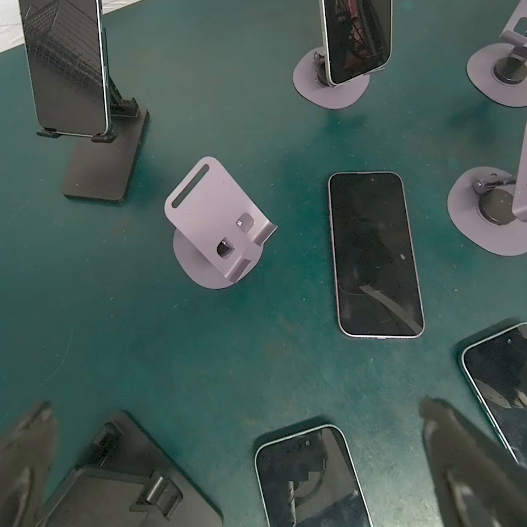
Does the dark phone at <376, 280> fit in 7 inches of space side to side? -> Yep
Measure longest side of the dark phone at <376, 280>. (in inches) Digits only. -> 5.8
